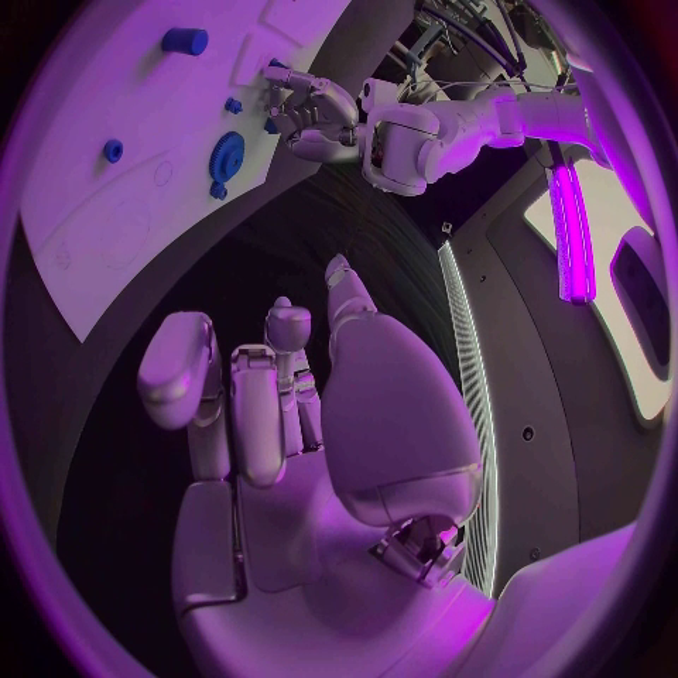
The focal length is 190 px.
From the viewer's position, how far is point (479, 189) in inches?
76.78

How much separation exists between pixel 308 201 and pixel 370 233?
60.1 centimetres

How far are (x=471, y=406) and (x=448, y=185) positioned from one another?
243.3 centimetres

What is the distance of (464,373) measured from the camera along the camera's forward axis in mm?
1490

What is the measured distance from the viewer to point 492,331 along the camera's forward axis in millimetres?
1385

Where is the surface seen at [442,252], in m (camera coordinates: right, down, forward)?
(1.717, -1.092, 2.613)

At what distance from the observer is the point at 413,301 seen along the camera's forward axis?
1490 millimetres

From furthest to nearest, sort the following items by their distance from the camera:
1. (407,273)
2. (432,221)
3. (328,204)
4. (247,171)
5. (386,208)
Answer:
(432,221) > (386,208) > (407,273) > (328,204) > (247,171)

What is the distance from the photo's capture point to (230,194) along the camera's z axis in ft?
0.88

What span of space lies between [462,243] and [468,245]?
134 mm

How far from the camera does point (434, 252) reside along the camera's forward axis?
2615 millimetres

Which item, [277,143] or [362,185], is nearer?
[277,143]

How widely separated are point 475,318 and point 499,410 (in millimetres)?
832

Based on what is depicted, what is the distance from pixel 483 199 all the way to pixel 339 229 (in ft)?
8.21

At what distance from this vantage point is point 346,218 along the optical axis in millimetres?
1357

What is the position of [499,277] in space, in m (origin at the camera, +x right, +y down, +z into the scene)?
(1.702, -0.502, 1.491)

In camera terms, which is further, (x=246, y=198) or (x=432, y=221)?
(x=432, y=221)

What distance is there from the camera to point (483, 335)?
1.46m

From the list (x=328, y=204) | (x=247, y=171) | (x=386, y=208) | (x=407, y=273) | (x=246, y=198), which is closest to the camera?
(x=247, y=171)

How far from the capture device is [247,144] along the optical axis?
219 mm

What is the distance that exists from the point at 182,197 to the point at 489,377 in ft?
6.12

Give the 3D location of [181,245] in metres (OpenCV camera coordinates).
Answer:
(-0.235, -0.116, 0.226)

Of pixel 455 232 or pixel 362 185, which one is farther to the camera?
pixel 455 232
